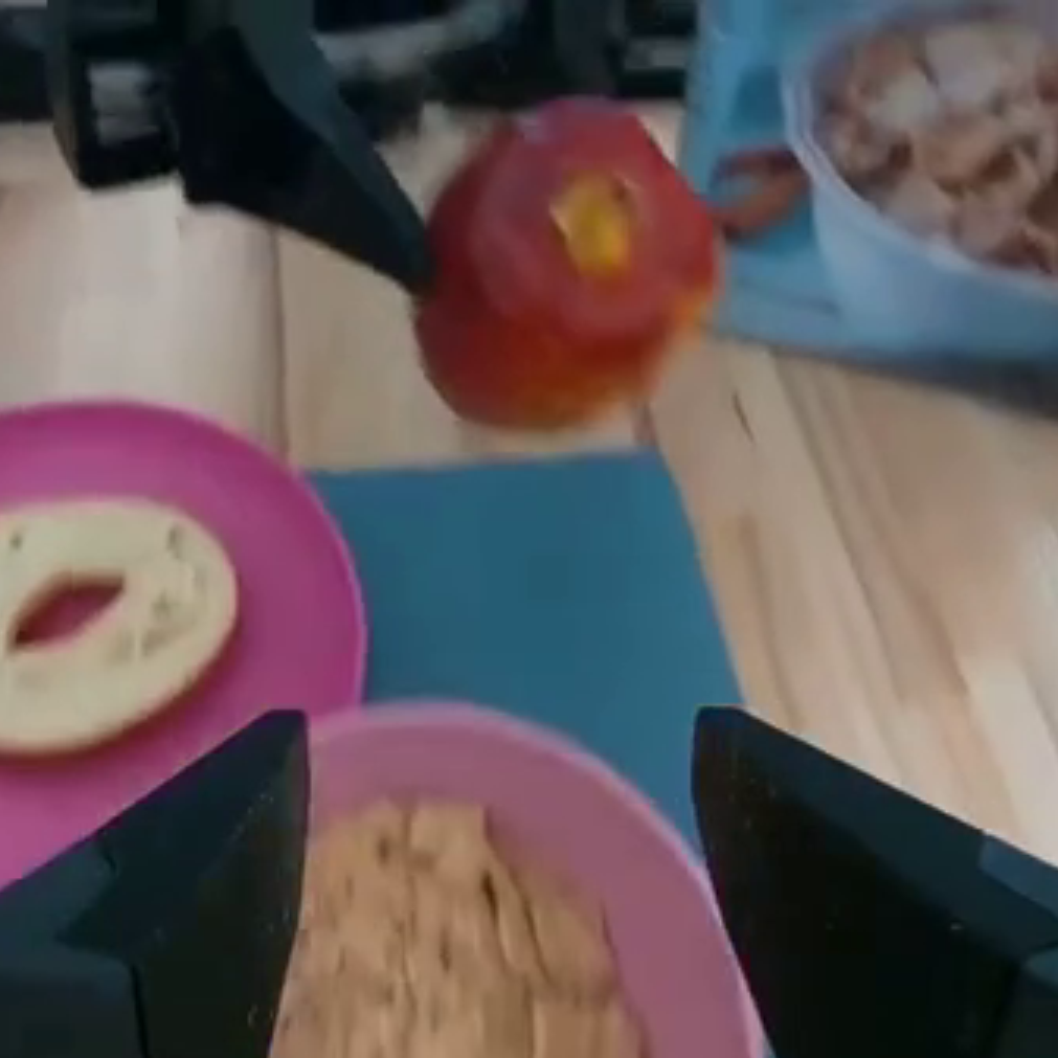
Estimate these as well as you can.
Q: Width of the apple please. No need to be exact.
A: My estimate is 73 millimetres.
